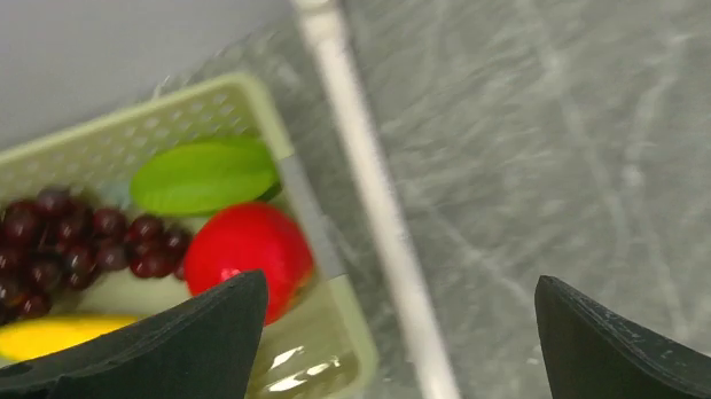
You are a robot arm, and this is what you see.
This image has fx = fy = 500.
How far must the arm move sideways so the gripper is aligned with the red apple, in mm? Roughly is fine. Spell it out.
left one hundred millimetres
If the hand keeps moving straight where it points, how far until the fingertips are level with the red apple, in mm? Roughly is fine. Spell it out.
one hundred one millimetres
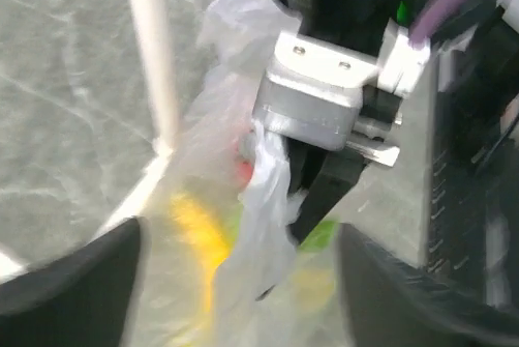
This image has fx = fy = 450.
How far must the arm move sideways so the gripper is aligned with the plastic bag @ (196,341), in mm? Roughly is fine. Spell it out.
left fifty-one millimetres
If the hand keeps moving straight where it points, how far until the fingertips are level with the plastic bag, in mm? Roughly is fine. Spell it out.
sixty-two millimetres
